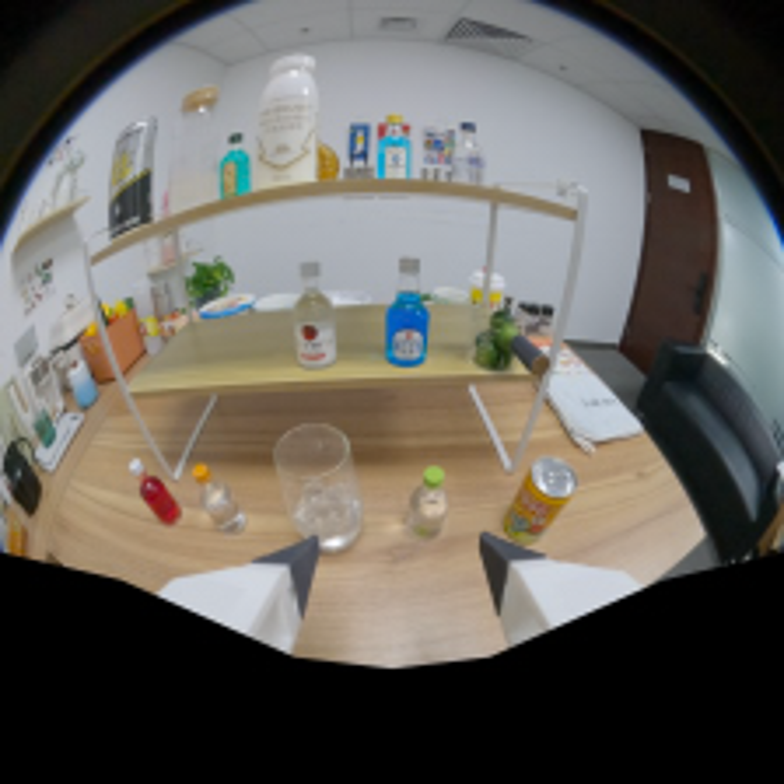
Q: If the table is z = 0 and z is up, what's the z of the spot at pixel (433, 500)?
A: 7.4 cm
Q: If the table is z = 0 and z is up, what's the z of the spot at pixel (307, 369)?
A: 16.0 cm
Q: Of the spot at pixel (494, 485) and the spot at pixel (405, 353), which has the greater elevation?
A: the spot at pixel (405, 353)
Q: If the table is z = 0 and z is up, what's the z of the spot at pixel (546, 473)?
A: 9.5 cm
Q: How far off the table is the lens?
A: 30.6 cm
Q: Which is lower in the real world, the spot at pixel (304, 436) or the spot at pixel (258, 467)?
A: the spot at pixel (258, 467)
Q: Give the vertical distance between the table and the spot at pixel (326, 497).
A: 10.9 cm
